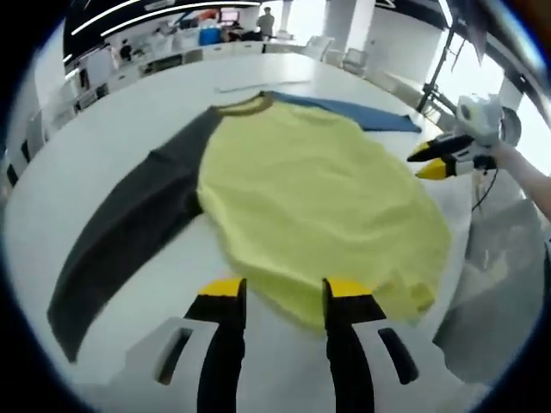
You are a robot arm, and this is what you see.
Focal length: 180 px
Of the point at 154,234 and the point at 170,101, the lower depth value goes to the point at 154,234.
Of the point at 234,150 and the point at 130,234, the lower depth value goes to the point at 130,234.
Of the point at 176,107 and the point at 275,282, the lower depth value goes to the point at 275,282.
The distance between the lens and the point at 224,169 is 203mm.
Straight-line distance, the point at 170,101 to the point at 176,107: 50mm.
The distance of the point at 234,150 from the point at 275,282 is about 169mm.
